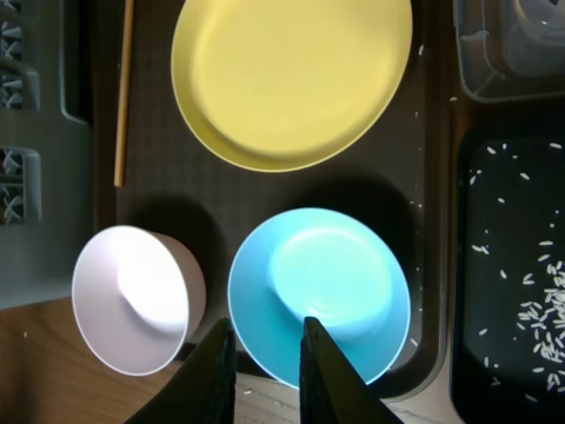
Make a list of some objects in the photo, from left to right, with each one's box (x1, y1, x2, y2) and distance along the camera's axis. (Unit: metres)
pale pink cup: [72, 226, 206, 376]; 0.357 m
wooden chopstick: [114, 0, 134, 187]; 0.352 m
black tray: [117, 0, 451, 399]; 0.268 m
yellow plate: [172, 0, 412, 172]; 0.303 m
light blue bowl: [228, 208, 411, 389]; 0.284 m

